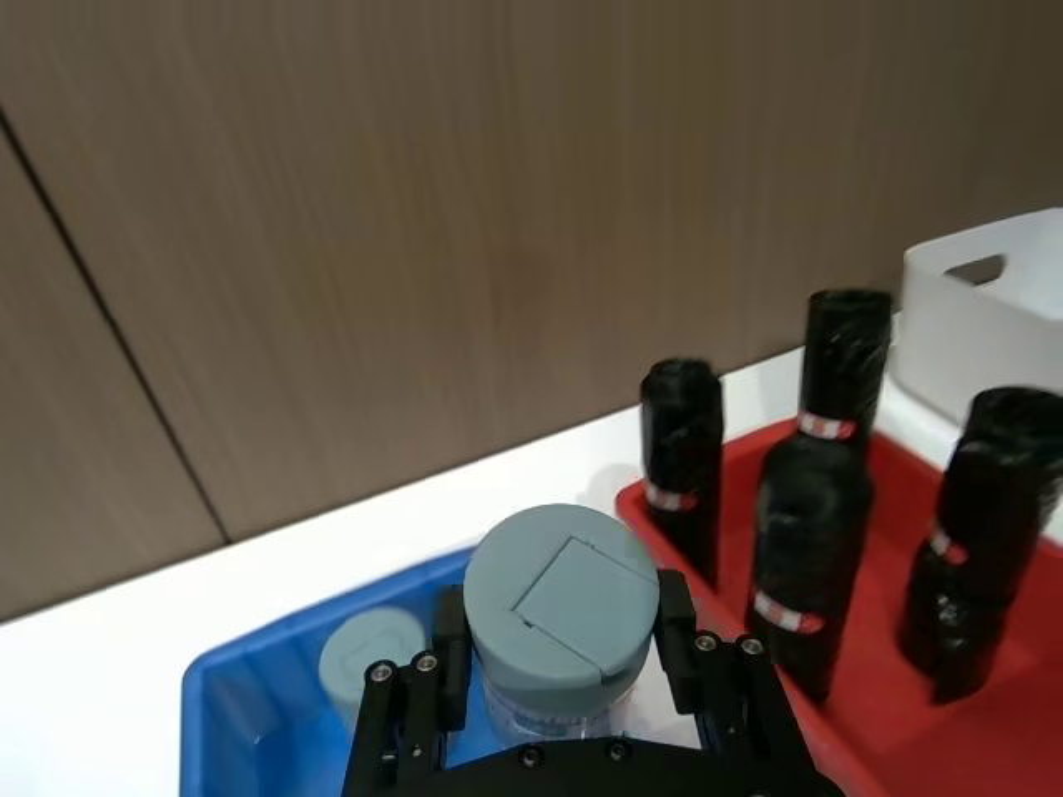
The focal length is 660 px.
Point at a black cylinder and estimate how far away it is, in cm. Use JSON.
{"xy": [681, 389], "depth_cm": 32.1}
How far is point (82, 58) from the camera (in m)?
0.330
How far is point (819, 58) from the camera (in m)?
0.497
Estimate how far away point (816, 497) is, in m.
0.244
